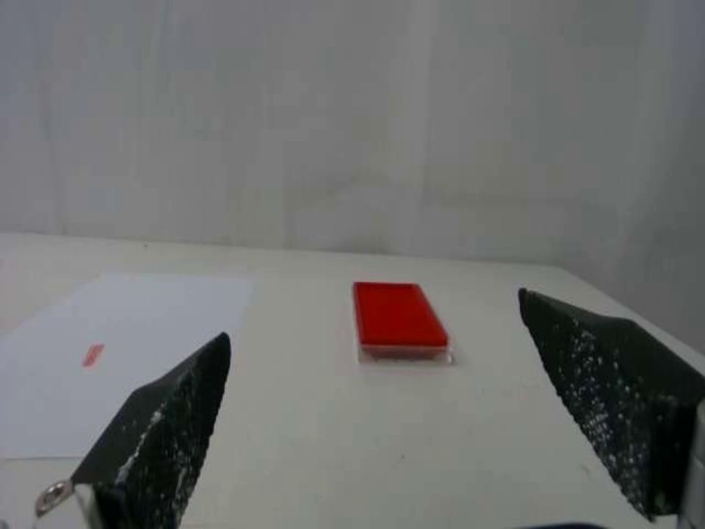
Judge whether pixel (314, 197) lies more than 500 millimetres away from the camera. Yep
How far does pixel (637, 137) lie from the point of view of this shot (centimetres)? Its depth is about 58.1 centimetres.
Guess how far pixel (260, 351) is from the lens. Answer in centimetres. Somewhere near 33.4 centimetres.
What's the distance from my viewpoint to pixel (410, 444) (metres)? The depth is 0.253 metres.
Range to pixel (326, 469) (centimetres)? The camera is 22.9 centimetres from pixel (326, 469).
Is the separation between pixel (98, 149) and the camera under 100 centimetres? Yep
